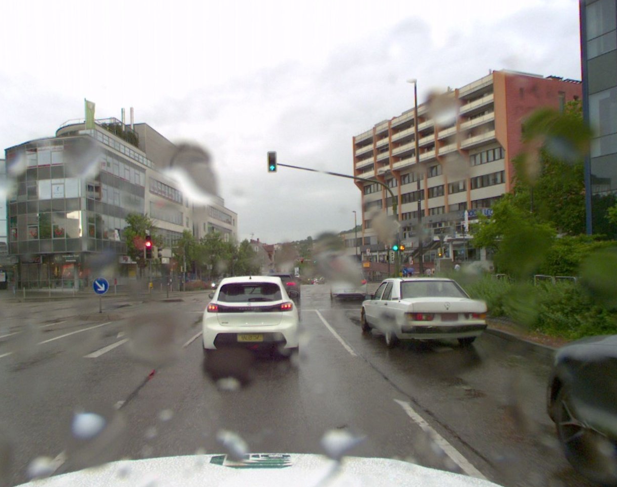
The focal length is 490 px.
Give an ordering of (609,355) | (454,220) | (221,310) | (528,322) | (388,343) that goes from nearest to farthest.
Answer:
(609,355) → (221,310) → (388,343) → (528,322) → (454,220)

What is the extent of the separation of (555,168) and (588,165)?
2215 centimetres

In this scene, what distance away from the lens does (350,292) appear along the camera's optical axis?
2344 centimetres

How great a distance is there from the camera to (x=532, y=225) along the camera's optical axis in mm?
26155

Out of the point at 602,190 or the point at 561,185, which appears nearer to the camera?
the point at 602,190

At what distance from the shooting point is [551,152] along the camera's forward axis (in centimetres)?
4618

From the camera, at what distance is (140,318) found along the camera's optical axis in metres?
16.3

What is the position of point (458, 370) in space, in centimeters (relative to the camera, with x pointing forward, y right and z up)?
(824, 234, -203)

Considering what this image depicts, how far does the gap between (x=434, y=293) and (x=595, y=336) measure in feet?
22.1

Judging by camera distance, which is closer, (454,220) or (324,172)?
(324,172)

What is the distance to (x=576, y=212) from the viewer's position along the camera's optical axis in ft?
133

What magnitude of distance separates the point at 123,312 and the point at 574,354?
593 inches

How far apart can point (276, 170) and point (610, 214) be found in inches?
523

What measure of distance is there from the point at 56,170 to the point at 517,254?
45.1m

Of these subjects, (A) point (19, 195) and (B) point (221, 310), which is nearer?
(B) point (221, 310)

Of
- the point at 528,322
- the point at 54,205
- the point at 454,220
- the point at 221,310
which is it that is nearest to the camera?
the point at 221,310

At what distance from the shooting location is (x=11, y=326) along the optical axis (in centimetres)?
1309

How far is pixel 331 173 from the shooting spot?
24214 millimetres

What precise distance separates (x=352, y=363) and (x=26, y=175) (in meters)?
53.7

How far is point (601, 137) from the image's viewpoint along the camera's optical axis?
25.6m

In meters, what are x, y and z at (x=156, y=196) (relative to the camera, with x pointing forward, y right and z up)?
(71.29, -23.17, 6.85)

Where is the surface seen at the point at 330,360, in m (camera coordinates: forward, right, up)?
(8.19, 0.29, -1.93)

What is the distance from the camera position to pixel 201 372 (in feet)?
25.2
